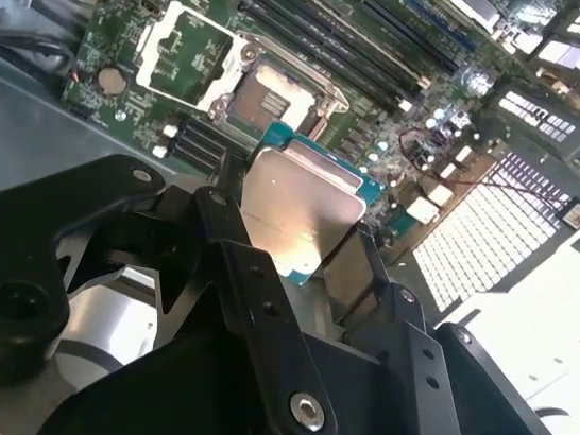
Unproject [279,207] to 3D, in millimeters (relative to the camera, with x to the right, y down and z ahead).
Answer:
(-3, -3, 141)

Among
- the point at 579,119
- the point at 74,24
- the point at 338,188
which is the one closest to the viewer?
the point at 338,188

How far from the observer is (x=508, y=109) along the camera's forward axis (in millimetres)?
313

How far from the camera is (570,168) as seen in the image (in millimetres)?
249

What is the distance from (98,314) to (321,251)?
306 mm

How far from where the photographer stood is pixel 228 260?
86 mm

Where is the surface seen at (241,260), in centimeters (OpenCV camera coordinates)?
(-1.0, 0.9, 8.8)

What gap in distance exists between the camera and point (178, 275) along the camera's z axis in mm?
102

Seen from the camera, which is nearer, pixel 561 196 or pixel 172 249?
pixel 172 249

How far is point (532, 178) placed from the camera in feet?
0.937

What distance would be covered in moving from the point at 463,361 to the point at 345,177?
6.4cm

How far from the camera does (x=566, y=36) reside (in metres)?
0.295

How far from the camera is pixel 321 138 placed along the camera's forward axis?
1.137 feet

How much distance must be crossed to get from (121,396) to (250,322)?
0.023 meters

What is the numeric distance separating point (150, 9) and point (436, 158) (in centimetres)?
24.7

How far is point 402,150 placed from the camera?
1.158 feet

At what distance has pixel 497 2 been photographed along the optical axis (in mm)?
299

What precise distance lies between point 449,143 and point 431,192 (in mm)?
43

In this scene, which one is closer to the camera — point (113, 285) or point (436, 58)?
point (113, 285)

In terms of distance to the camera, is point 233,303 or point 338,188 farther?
point 338,188

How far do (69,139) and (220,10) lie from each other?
14.6 cm

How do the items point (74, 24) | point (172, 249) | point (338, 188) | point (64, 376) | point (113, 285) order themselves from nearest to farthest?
point (64, 376)
point (172, 249)
point (338, 188)
point (113, 285)
point (74, 24)

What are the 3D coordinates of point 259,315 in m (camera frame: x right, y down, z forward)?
(-0.005, 0.018, 0.075)
